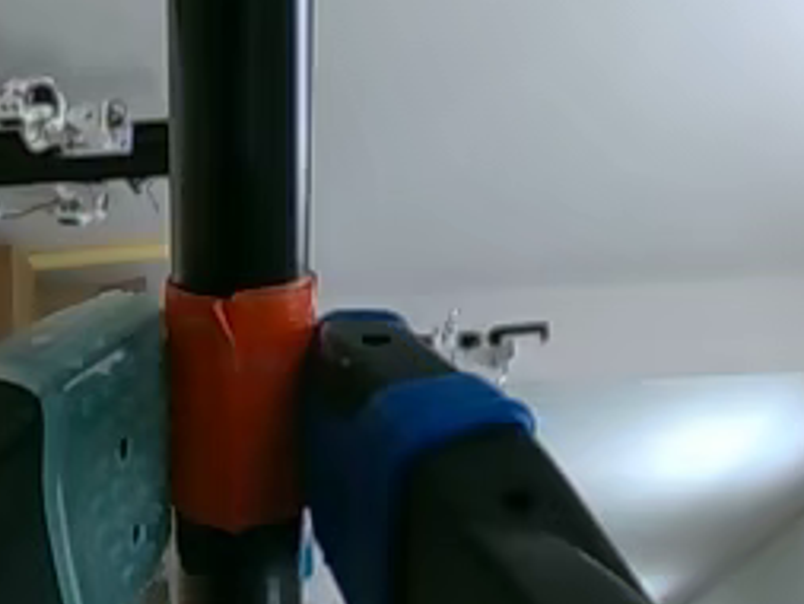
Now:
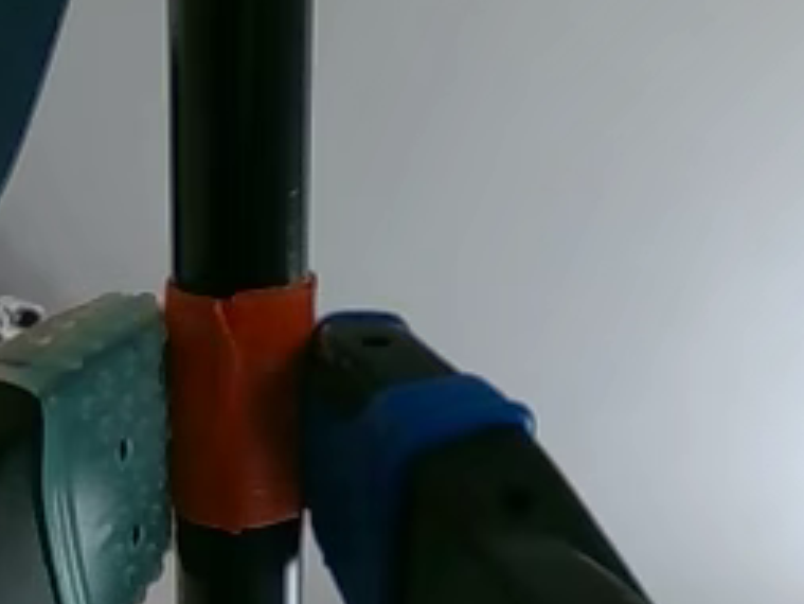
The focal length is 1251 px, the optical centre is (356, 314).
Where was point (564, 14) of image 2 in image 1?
out of view
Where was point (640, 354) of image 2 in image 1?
out of view
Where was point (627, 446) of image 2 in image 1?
[676, 1]
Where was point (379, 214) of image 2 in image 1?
out of view
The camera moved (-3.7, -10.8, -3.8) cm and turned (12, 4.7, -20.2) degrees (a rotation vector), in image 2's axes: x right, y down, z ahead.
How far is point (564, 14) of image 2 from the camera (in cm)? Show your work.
In image 1: out of view, so can't triangulate
Depth ≈ 124.0 cm
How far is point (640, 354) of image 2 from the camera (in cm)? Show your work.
In image 1: out of view, so can't triangulate
Depth ≈ 161.7 cm
